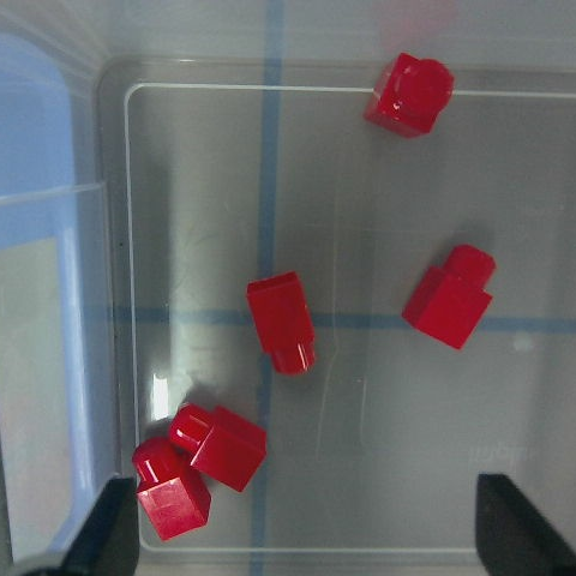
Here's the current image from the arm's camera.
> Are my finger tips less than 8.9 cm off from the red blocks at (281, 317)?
nope
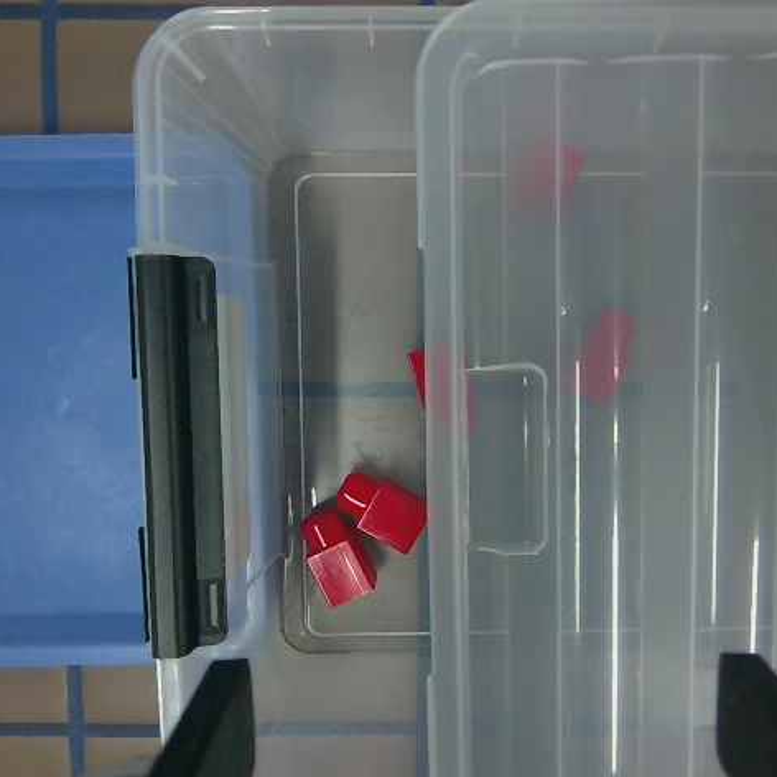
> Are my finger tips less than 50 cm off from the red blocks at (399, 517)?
yep
